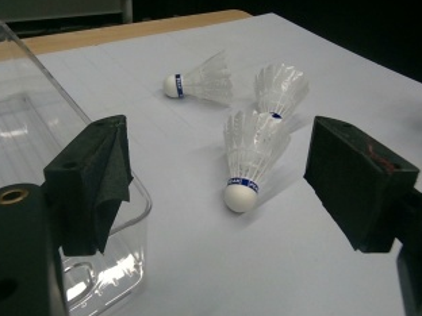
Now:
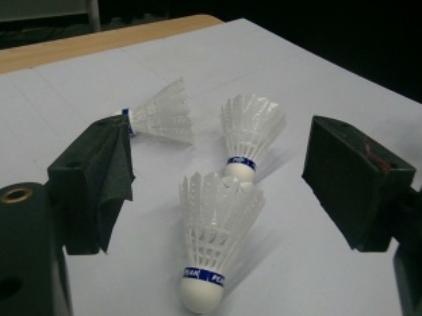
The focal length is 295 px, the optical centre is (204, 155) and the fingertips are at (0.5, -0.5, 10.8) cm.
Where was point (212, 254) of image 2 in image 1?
[250, 169]
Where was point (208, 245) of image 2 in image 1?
[247, 162]
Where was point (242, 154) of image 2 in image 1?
[272, 110]
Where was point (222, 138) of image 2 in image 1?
[255, 102]
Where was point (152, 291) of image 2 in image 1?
[202, 198]
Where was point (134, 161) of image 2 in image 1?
[185, 116]
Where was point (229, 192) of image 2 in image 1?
[265, 125]
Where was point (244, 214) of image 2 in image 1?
[274, 144]
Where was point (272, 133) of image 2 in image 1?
[297, 96]
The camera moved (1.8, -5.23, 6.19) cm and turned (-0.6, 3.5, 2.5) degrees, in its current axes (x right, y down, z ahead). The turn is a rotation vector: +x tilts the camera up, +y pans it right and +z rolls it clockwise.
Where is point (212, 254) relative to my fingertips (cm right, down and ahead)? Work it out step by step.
In image 1: (250, 169)
Lens distortion: small
Without the rotation = (250, 169) rotated by (0.6, -3.5, -2.5) degrees = (232, 164)
Shift in y = 164 − 254 = -90 px
Pixels from centre = 164 − 155 = 9 px
Depth = (focal length × move down − pixels from centre × move ahead) ÷ shift = (295 × (-5.23) − 9 × 6.19) ÷ (-90) = (-1542.85 − 55.71) ÷ (-90) = -1598.56 ÷ (-90) = 17.8 cm
Right of the camera = (x − centre x) × depth ÷ focal length = (212 − 204) × 17.8 ÷ 295 = 0.5 cm
Down from the camera = (y − centre y) × depth ÷ focal length = (254 − 155) × 17.8 ÷ 295 = 6.0 cm
Offset = (right, down, depth) − fingertips = (0.5, 6.0, 17.8) − (0.5, -0.5, 10.8) = (0.0, 6.5, 7.0) cm
Between the fingers? no
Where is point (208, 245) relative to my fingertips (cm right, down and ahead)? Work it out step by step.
In image 1: (247, 162)
Lens distortion: small
Without the rotation = (247, 162) rotated by (0.6, -3.5, -2.5) degrees = (229, 157)
Shift in y = 157 − 245 = -88 px
Pixels from centre = 157 − 155 = 2 px
Depth = (focal length × move down − pixels from centre × move ahead) ÷ shift = (295 × (-5.23) − 2 × 6.19) ÷ (-88) = (-1542.85 − 12.38) ÷ (-88) = -1555.23 ÷ (-88) = 17.7 cm
Right of the camera = (x − centre x) × depth ÷ focal length = (208 − 204) × 17.7 ÷ 295 = 0.2 cm
Down from the camera = (y − centre y) × depth ÷ focal length = (245 − 155) × 17.7 ÷ 295 = 5.4 cm
Offset = (right, down, depth) − fingertips = (0.2, 5.4, 17.7) − (0.5, -0.5, 10.8) = (-0.3, 5.9, 6.9) cm
Between the fingers? no
